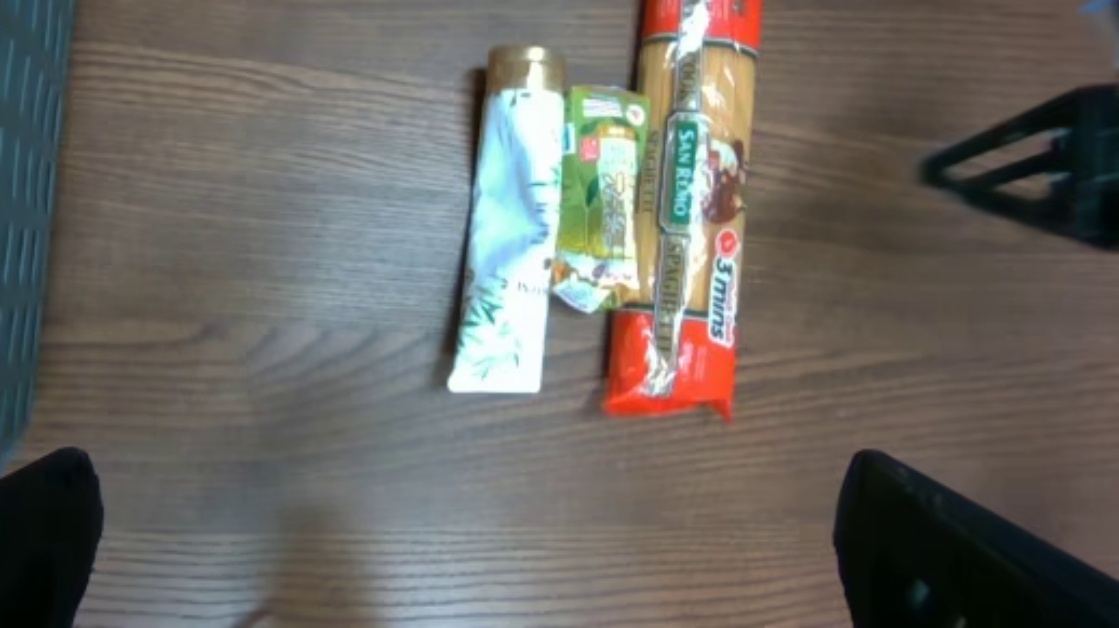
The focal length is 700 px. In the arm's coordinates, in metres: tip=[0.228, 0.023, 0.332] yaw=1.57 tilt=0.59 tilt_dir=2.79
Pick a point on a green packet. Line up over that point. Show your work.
Green packet: pixel (595, 281)
Going straight down, the gripper lands at: (327, 344)
Gap right in the picture ≈ 0.154 m
Gap up in the picture ≈ 0.040 m
Picture right, in the arm's axes = (cos(yaw), sin(yaw)) = (cos(1.57), sin(1.57)) = (0.001, 1.000)
Picture up, in the arm's axes = (-sin(yaw), cos(yaw)) = (-1.000, 0.001)
Move = gap right * picture right + gap up * picture up = 0.154 * (0.001, 1.000) + 0.040 * (-1.000, 0.001) = (-0.040, 0.154) m
Target = tip + move = (0.228, 0.023) + (-0.040, 0.154) = (0.188, 0.177) m
Length of the move = sqrt((-0.040)^2 + 0.154^2) = 0.159 m
Lined up to begin with (within 0.02 m)? 0.159 >= 0.02, so no
